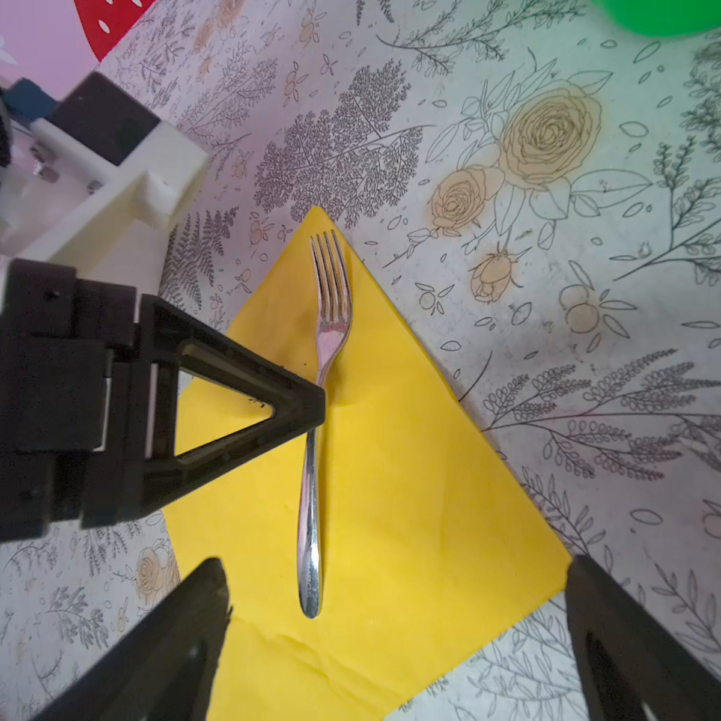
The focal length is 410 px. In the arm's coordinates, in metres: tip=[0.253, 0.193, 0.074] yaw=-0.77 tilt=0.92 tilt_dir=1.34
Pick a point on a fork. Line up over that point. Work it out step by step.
Fork: at (333, 331)
Going straight down, the gripper lands at: (489, 545)
Gap right in the image ~ -0.072 m
Gap up in the image ~ 0.087 m
Image right, in the arm's axes = (cos(yaw), sin(yaw)) = (cos(-0.77), sin(-0.77)) = (0.718, -0.696)
Image up, in the arm's axes = (-sin(yaw), cos(yaw)) = (0.696, 0.718)
Move = gap right * image right + gap up * image up = -0.072 * (0.718, -0.696) + 0.087 * (0.696, 0.718) = (0.009, 0.113) m
Target = tip + move = (0.253, 0.193) + (0.009, 0.113) = (0.262, 0.306) m
Distance to move = sqrt(0.009**2 + 0.113**2) = 0.113 m
Lined up already (within 0.02 m)? 0.113 >= 0.02, so no
